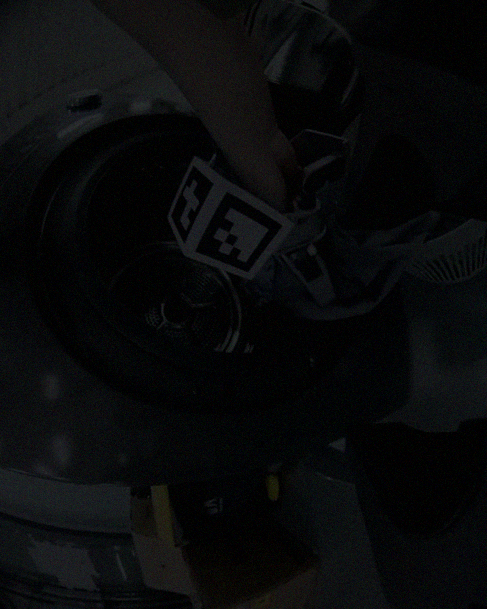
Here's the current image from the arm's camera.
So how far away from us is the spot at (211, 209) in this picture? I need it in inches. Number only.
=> 4.8
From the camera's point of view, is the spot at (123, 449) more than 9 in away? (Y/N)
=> N.
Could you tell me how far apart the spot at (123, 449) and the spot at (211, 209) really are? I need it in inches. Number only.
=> 7.4
